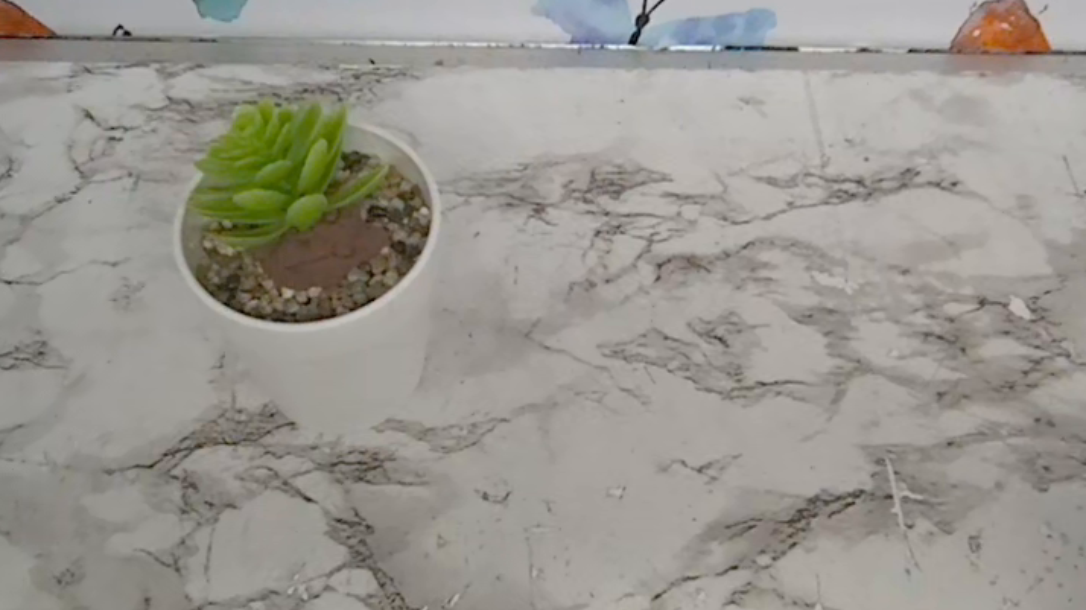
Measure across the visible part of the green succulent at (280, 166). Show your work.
True size ≈ 5.5 cm
Edges: (196, 214), (342, 132)
Size in pixels = √((342 - 196)² + (214 - 132)²) = 167 px
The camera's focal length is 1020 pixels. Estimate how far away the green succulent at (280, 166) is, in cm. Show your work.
Depth = focal length · true size / size in pixels = 1020 · 5.5 / 167 = 33.6 cm
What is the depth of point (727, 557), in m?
0.396
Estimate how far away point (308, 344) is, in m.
0.346
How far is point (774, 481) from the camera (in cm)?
41.3
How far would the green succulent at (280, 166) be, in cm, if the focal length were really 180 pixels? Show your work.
Depth = focal length · true size / size in pixels = 180 · 5.5 / 167 = 5.9 cm
